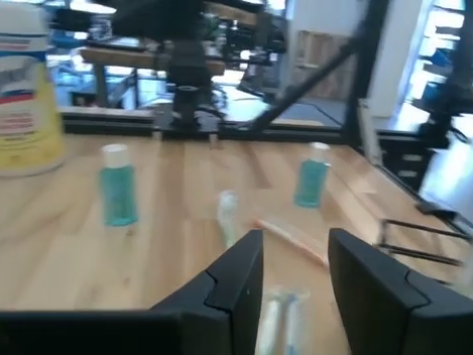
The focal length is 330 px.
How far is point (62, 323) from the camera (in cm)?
3.4
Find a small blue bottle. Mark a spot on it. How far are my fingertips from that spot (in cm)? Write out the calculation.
Where the fingertips would meet: pixel (299, 237), depth ≈ 11.0 cm
Small blue bottle: pixel (118, 171), depth ≈ 34.5 cm
Forward = object depth - fingertip depth = 34.5 - 11.0 = 23.5 cm
Right of the fingertips ≈ -17.0 cm
Down from the fingertips ≈ -2.8 cm
Total distance = √(forward² + right² + down²) = √(23.5² + (-17.0)² + (-2.8)²) = 29.1 cm
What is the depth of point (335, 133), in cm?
75.4
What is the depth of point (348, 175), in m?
0.58
